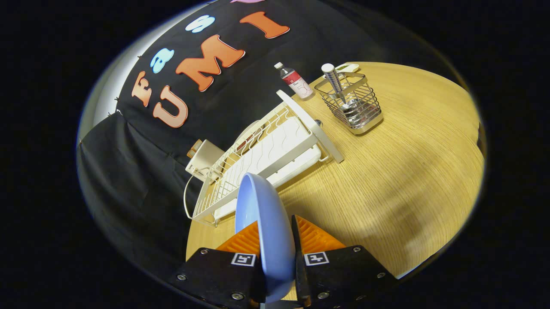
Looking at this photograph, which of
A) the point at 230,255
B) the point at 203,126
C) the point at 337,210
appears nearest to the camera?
the point at 230,255

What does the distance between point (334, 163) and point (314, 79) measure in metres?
0.65

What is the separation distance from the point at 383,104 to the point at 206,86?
822 mm

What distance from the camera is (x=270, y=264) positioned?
0.212 ft

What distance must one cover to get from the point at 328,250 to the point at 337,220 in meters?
0.11

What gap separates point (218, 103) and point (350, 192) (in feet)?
2.67

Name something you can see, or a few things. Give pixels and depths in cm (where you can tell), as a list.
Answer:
- wooden table [408,163]
- wire basket [354,105]
- light blue plate [264,214]: 9.7 cm
- white wire dish rack [266,154]
- white box [204,159]: 56.2 cm
- spoon [336,81]

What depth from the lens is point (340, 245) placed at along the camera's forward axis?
0.08 meters

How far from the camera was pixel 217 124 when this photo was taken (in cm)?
79.8

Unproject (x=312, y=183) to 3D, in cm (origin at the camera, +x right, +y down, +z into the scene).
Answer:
(6.1, 5.0, 24.9)

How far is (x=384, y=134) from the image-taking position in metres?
0.20

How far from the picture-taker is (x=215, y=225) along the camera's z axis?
0.36 metres

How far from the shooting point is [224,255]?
6.4 centimetres

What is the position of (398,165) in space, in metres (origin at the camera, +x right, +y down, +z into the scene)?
(0.176, 0.009, 0.152)

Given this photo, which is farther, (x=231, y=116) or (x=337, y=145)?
(x=231, y=116)

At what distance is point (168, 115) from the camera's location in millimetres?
689

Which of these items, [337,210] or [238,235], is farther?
[337,210]

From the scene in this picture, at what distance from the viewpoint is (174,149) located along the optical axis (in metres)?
0.86
